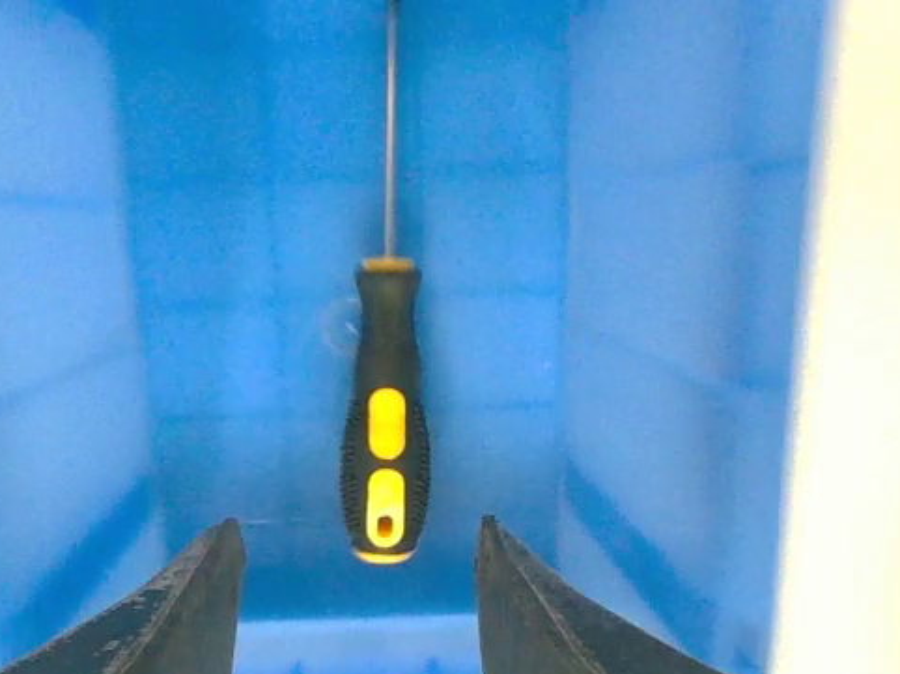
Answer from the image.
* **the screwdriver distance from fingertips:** 6 centimeters
